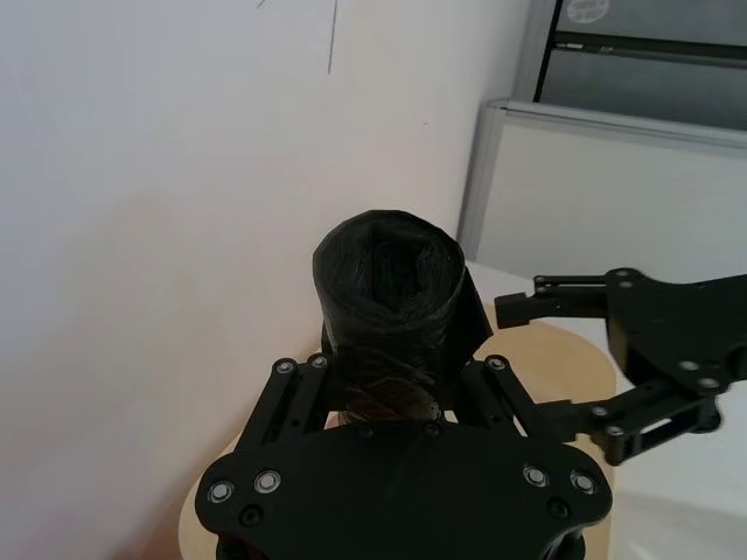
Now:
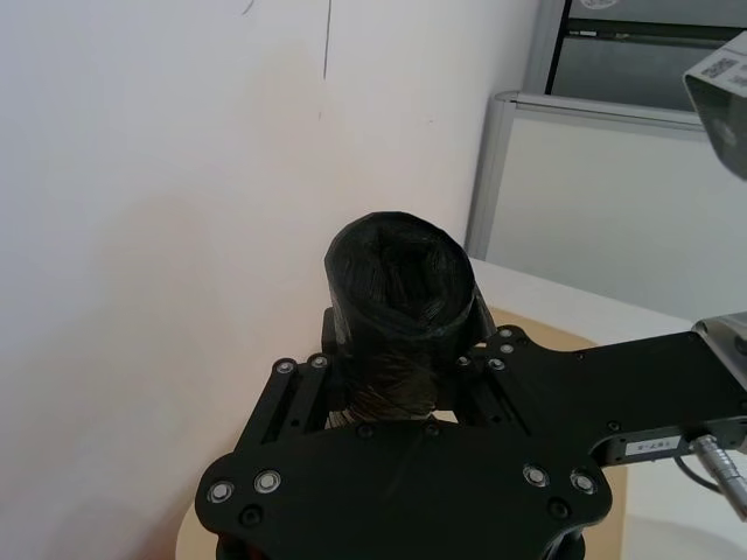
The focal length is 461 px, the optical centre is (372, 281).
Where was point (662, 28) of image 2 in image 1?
[644, 42]
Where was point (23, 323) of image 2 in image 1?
[47, 292]
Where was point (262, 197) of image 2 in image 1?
[267, 187]
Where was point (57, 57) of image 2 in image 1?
[91, 41]
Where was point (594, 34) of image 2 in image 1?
[581, 47]
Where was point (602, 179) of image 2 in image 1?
[588, 184]
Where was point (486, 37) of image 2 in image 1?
[478, 46]
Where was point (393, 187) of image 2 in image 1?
[389, 185]
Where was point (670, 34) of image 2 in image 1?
[652, 48]
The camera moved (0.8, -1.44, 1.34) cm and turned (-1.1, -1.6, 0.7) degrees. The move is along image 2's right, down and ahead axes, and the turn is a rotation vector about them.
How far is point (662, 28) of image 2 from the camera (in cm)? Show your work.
In image 1: (644, 42)
Lens distortion: small
Corrected for the turn = (644, 42) rotated by (1.1, 1.6, -0.7) degrees = (662, 23)
Shift in y = 23 − 28 = -5 px, too small to triangulate
Depth ≈ 71.7 cm
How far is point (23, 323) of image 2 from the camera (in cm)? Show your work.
In image 1: (47, 292)
Lens distortion: small
Corrected for the turn = (47, 292) rotated by (1.1, 1.6, -0.7) degrees = (66, 287)
Shift in x = 66 − 23 = 43 px
Pixels from centre = 66 − 372 = -306 px
Depth = (focal length × move right − pixels from centre × move ahead) ÷ shift = (461 × 0.8 − (-306) × 1.34) ÷ 43 = (368.8 − (-410.04)) ÷ 43 = 778.84 ÷ 43 = 18.1 cm
